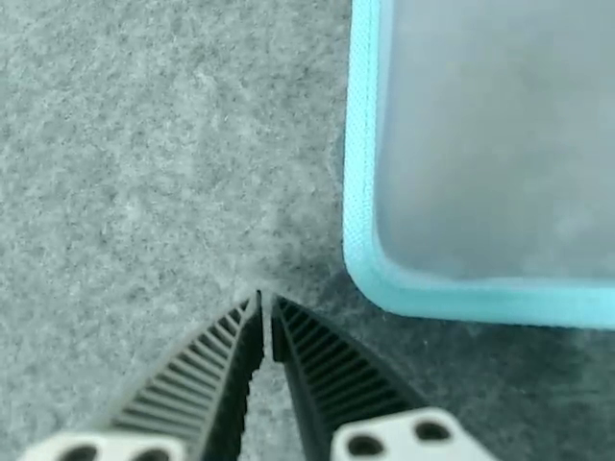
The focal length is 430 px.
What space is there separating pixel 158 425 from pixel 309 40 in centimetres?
15.1

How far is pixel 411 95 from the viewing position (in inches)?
6.19

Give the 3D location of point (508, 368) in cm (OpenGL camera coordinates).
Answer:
(6.0, -4.1, -12.9)

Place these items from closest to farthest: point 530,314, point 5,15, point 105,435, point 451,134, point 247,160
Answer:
point 105,435
point 530,314
point 451,134
point 247,160
point 5,15

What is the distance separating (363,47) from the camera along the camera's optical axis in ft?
0.526

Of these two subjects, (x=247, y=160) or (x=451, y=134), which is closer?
(x=451, y=134)

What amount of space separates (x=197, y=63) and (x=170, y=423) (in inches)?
6.16

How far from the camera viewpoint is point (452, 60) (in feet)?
0.511

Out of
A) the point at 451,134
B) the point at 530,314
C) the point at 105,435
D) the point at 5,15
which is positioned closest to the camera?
the point at 105,435

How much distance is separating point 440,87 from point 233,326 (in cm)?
10.9

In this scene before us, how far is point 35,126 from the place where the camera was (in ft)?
0.697

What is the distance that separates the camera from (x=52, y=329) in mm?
182

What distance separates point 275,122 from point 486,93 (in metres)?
0.078

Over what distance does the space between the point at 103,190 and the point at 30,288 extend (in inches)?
2.11

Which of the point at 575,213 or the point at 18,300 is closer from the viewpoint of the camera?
the point at 575,213

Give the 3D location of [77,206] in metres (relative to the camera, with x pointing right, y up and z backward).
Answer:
(-0.101, 0.011, -0.193)

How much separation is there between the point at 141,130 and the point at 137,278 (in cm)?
6.6

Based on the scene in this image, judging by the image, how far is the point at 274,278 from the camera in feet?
0.517

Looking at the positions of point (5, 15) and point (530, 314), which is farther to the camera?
point (5, 15)

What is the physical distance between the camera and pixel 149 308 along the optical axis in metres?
0.171

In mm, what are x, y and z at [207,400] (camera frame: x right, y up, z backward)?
(-19, -33, -86)

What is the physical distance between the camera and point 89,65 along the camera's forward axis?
21.1cm

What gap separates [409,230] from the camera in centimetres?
14.7
